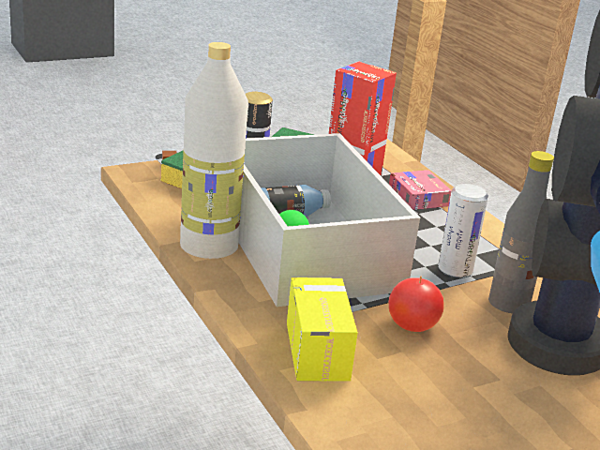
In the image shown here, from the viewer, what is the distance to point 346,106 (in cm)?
159.7

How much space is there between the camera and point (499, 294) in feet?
4.436

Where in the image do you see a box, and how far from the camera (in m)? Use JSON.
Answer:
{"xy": [420, 189], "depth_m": 1.617}

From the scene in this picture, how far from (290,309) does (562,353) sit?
0.351 metres

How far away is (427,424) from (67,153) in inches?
93.04

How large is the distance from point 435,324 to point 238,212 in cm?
33.2

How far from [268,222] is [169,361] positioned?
3.405 ft

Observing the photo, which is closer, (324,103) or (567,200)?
(567,200)

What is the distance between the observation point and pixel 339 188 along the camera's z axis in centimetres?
156.8

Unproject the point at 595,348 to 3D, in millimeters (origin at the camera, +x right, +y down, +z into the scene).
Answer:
(380, 159, 1232)

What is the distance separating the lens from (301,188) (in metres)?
1.524

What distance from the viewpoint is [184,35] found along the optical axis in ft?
14.827

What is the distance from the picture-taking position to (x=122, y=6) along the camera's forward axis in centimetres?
485.6

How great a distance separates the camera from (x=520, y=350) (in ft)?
4.110

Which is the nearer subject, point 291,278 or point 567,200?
point 567,200

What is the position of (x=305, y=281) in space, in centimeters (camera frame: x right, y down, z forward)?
(0.7, 7.3, 123.9)

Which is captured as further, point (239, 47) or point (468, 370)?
point (239, 47)

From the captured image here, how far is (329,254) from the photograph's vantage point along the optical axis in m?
1.301
